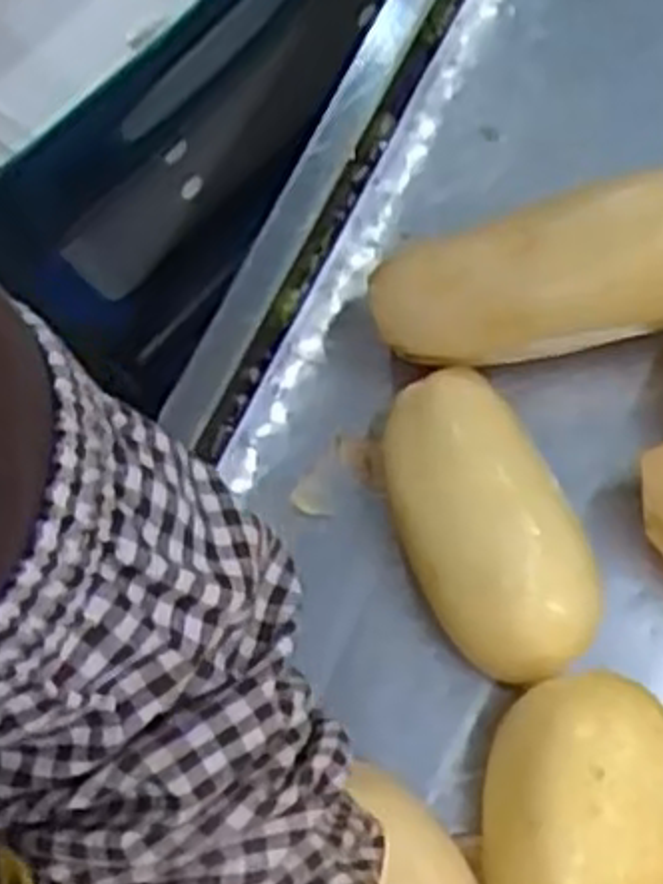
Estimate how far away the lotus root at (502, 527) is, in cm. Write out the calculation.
Edge pixels: (408, 384), (564, 671)
Real span ~ 14.0 cm
Span in the image = sqrt((564 - 408)**2 + (671 - 384)**2) = 327 px
Focal length ~ 1230 px
Distance from the camera = focal length * real span / span in the image = 1230 * 14.0 / 327 = 52.7 cm
